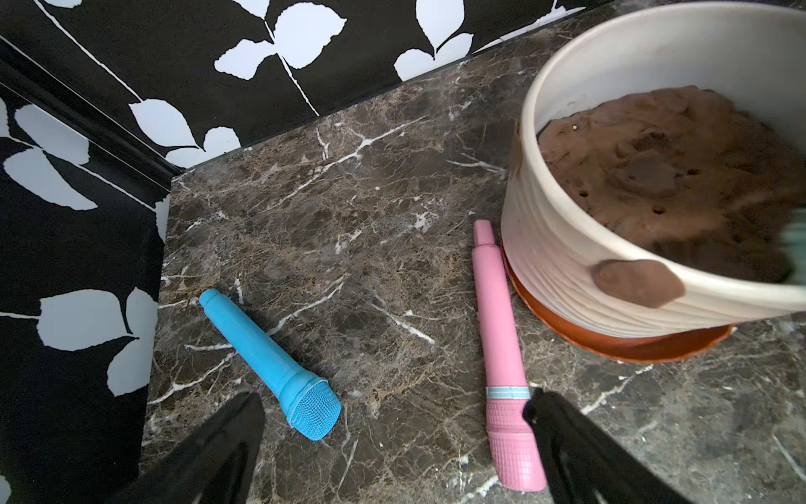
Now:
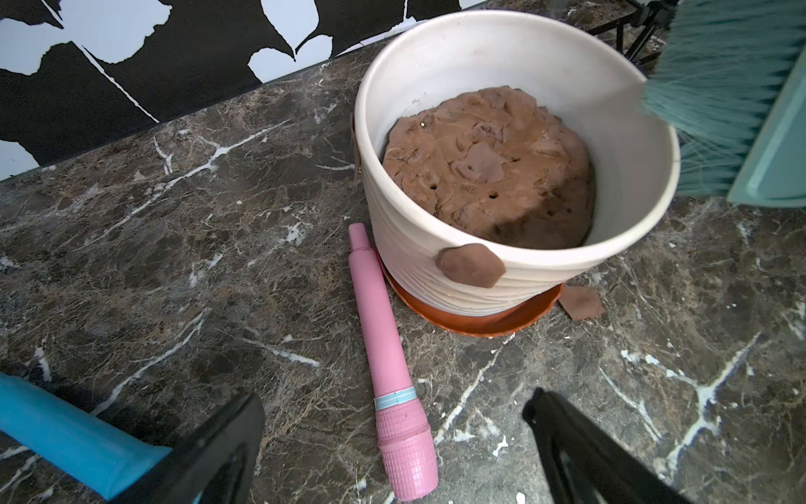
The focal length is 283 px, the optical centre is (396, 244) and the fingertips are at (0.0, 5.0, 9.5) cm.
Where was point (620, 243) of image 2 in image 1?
out of view
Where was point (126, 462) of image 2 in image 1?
[291, 376]
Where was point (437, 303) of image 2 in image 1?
[567, 312]
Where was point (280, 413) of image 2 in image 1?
[398, 374]
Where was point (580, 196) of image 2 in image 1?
[787, 224]
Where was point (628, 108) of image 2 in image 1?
out of view
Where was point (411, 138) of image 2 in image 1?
[561, 142]
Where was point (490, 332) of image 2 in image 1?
[622, 356]
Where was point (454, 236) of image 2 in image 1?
[626, 248]
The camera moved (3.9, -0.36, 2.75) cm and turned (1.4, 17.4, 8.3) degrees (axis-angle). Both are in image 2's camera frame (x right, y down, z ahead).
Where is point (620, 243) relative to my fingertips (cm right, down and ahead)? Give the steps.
Same point in image 1: out of view, so can't triangulate
Depth ≈ 14.4 cm
Right of the camera = (x - centre x) × depth / focal length = (620 - 396) × 14.4 / 283 = 11.4 cm
Down from the camera = (y - centre y) × depth / focal length = (243 - 244) × 14.4 / 283 = -0.1 cm
From the fingertips = (right, down, depth) - fingertips = (11.4, -0.1, 14.4) - (0.0, 5.0, 9.5) = (11.4, -5.1, 4.9) cm
Would the fingertips close on that exact spot? no
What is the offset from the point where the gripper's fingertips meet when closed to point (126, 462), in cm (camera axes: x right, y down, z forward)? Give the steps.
Same point in image 1: (291, 376)
Lens distortion: small
Corrected for the turn = (291, 376) rotated by (-1.4, -17.4, -8.3) degrees = (202, 432)
Shift in x = 202 - 126 = 76 px
Pixels from centre = 202 - 396 = -194 px
Depth = (focal length × move right - pixels from centre × move ahead) / shift = (283 × 3.9 - (-194) × 2.75) / 76 = (1103.7 - (-533.5)) / 76 = 1637.2 / 76 = 21.5 cm
Right of the camera ≈ -20.5 cm
Down from the camera ≈ 15.6 cm
From the fingertips = (right, down, depth) - fingertips = (-20.5, 15.6, 21.5) - (0.0, 5.0, 9.5) = (-20.5, 10.6, 12.0) cm
Would the fingertips close on that exact spot? no
